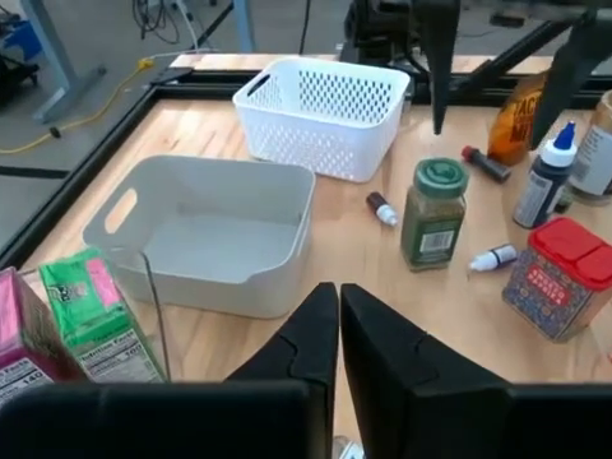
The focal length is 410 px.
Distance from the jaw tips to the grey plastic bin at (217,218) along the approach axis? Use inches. About 14.2 in.
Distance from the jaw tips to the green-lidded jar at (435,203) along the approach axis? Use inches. About 9.6 in.
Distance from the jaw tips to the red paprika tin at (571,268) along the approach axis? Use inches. About 7.2 in.
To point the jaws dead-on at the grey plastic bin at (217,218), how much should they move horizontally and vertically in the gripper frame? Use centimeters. Left 10.9 cm, down 9.2 cm.
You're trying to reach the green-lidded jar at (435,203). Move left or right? Right.
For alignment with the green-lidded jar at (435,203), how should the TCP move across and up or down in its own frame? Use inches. Right 4.1 in, down 1.6 in.
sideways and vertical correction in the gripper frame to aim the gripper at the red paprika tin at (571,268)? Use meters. Right 0.191 m, down 0.074 m.
